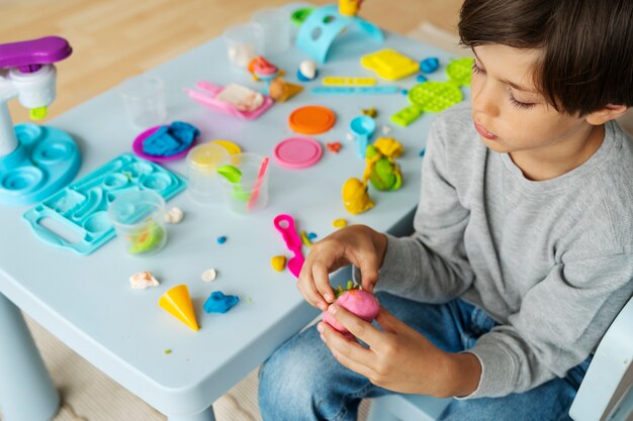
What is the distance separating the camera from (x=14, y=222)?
0.86 m

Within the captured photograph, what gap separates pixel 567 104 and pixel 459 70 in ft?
1.64

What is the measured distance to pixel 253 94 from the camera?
3.51 ft

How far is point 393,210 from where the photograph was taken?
0.91m

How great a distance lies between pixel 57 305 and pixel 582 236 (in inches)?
23.2

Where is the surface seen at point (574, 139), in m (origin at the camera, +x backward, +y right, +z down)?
(-0.77, 0.29, -0.08)

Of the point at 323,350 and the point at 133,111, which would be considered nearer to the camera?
the point at 323,350

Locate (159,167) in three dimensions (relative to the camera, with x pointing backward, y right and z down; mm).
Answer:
(-949, -217, -60)

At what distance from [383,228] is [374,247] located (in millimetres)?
51

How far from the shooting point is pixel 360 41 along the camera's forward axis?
125cm

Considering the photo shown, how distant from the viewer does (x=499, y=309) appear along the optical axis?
3.03ft

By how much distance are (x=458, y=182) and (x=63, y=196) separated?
0.51 meters

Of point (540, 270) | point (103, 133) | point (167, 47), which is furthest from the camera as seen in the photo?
point (167, 47)

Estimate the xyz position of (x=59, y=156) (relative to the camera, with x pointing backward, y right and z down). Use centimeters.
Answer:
(-94, -35, -7)

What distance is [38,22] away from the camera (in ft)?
7.37

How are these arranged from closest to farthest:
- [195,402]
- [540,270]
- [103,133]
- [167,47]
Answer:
[195,402] → [540,270] → [103,133] → [167,47]

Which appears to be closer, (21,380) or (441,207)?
(441,207)

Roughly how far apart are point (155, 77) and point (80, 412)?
0.59m

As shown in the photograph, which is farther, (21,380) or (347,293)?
(21,380)

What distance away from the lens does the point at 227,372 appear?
718 mm

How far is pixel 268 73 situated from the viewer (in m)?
1.11

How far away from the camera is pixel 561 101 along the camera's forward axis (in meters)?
0.68

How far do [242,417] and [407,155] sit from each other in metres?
0.54
